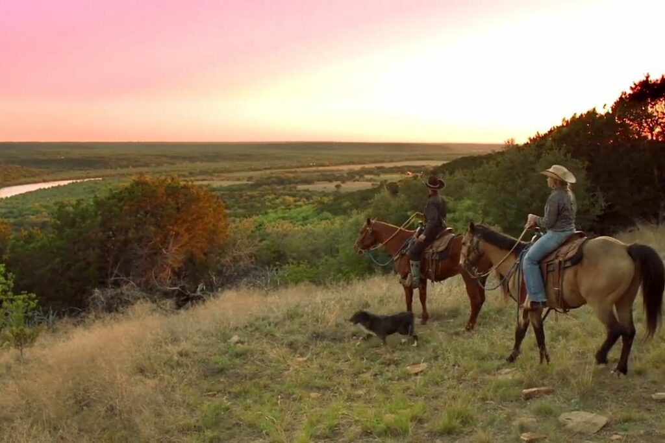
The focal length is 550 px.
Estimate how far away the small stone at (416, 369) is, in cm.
756.2
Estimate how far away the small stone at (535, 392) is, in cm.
631.2
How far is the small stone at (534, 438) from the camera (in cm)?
525.4
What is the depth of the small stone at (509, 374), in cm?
710.0
